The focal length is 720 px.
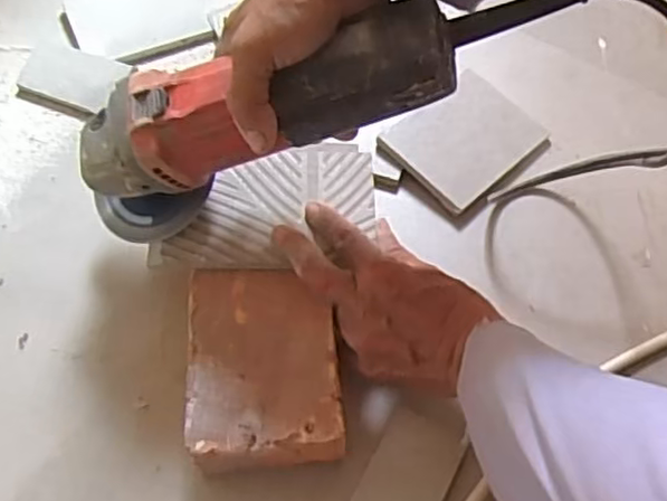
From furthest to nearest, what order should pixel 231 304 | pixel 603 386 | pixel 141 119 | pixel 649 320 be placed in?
pixel 649 320 > pixel 231 304 > pixel 141 119 > pixel 603 386

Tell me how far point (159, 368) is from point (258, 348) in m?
0.086

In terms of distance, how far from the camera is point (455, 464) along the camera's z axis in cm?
46.3

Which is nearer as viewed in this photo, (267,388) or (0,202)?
(267,388)

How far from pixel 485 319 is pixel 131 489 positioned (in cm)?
24.9

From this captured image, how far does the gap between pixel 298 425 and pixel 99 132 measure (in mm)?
217

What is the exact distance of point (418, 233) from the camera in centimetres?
56.3

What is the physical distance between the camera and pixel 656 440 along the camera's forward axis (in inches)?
10.09

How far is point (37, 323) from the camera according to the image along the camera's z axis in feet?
1.676

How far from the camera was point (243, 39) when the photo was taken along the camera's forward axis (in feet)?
1.186

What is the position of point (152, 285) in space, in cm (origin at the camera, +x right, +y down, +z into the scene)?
(-13.2, 2.6, 52.4)

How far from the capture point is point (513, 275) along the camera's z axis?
54.2 cm

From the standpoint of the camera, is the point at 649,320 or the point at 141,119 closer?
the point at 141,119

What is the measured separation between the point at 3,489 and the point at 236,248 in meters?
0.212

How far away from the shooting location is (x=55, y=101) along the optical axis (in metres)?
0.603

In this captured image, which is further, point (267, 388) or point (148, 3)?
point (148, 3)

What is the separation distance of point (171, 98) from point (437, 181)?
238mm

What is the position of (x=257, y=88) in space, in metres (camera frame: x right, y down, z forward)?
(-0.040, -0.084, 0.374)

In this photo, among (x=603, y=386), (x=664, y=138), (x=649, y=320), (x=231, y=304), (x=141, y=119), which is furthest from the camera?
(x=664, y=138)

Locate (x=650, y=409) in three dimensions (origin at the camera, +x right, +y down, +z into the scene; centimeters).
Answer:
(12.2, 6.1, 27.8)

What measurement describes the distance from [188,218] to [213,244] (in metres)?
0.025

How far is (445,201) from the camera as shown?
0.561m

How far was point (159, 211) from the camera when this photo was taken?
0.485 meters
